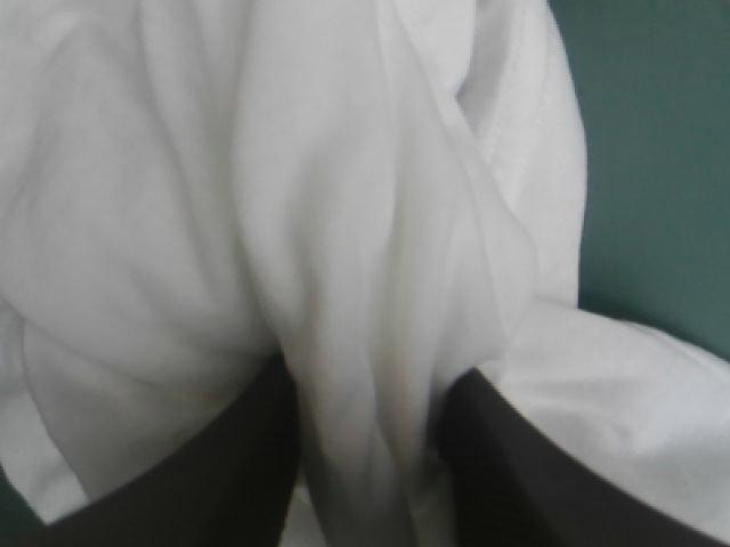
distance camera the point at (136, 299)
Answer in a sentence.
It's 10.8 cm away.

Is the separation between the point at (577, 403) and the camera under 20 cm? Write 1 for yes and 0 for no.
1

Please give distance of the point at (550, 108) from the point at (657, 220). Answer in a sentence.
My estimate is 3.6 cm.

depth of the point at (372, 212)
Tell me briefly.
9.7 cm.

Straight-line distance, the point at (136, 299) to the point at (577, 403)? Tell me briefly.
Approximately 9.9 cm.

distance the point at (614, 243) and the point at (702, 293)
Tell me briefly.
About 2.3 cm apart.

